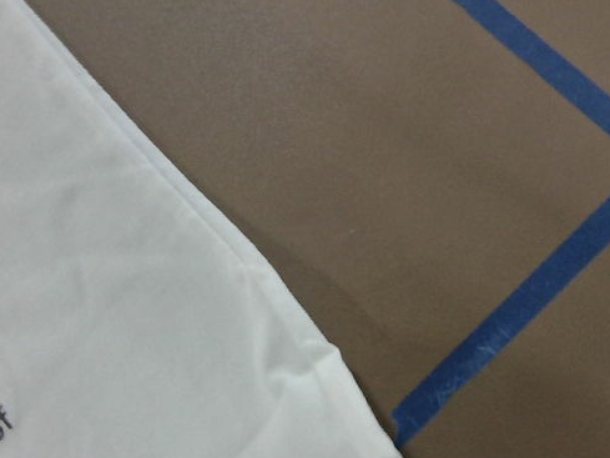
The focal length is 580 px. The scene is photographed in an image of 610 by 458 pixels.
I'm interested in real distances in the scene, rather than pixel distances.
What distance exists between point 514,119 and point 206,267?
0.11 meters

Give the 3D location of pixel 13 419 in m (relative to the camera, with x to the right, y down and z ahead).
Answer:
(-0.093, 0.061, 0.191)

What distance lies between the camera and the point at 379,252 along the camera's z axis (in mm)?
188

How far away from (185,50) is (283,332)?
0.11 metres

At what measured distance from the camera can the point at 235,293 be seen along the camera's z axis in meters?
0.19

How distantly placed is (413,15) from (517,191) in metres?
0.07

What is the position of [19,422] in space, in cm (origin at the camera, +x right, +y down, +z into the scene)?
(-9.1, 6.2, 19.0)

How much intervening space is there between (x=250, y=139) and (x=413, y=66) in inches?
2.44

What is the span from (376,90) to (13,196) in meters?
0.13

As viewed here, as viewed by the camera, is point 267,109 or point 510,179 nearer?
point 510,179

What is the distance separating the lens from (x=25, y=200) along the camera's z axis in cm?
20.9

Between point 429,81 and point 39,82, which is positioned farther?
point 39,82

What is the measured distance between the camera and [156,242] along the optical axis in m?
0.20

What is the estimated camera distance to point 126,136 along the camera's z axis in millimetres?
209

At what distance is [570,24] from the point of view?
7.30 inches

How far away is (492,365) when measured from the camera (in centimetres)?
17.6

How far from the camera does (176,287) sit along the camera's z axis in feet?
0.63

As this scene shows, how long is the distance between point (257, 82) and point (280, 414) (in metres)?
0.11

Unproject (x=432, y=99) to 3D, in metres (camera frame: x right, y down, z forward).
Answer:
(0.043, -0.044, 0.192)

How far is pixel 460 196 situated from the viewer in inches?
7.28

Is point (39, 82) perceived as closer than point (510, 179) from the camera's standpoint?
No
